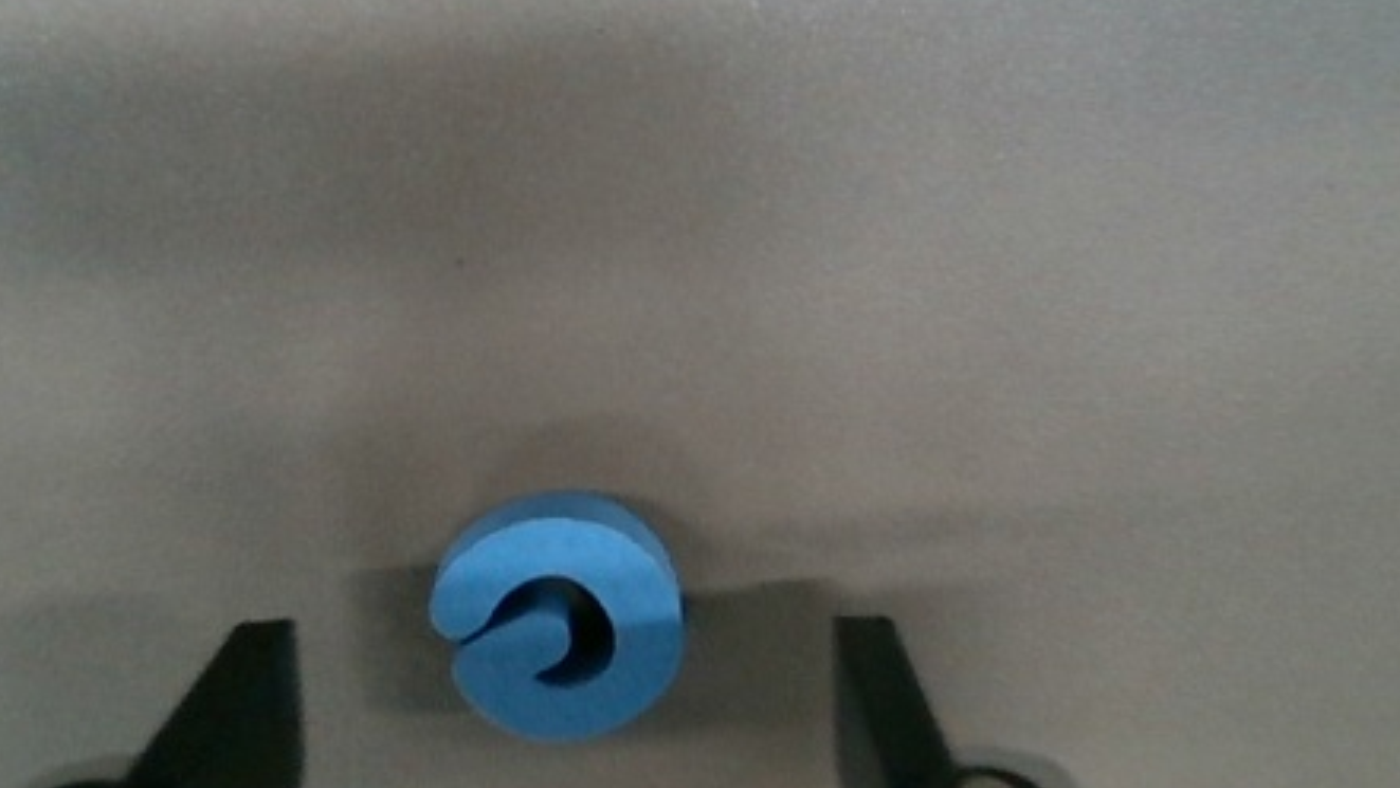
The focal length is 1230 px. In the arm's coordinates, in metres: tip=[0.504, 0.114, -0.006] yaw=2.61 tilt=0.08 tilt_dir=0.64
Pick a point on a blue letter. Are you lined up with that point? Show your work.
Blue letter: at (553, 621)
Spot straight below the gripper: (564, 665)
Offset right in the picture: about 0.000 m
Offset up in the picture: about 0.010 m
Picture right, in the arm's axes = (cos(yaw), sin(yaw)) = (cos(2.61), sin(2.61)) = (-0.862, 0.507)
Picture up, in the arm's axes = (-sin(yaw), cos(yaw)) = (-0.507, -0.862)
Move = offset right * picture right + offset up * picture up = 0.000 * (-0.862, 0.507) + 0.010 * (-0.507, -0.862) = (-0.005, -0.009) m
Goal = tip + move = (0.504, 0.114) + (-0.005, -0.009) = (0.499, 0.105) m
Distance to move = sqrt((-0.005)^2 + (-0.009)^2) = 0.010 m
Lined up (within 0.02 m)? 0.010 < 0.02, so yes
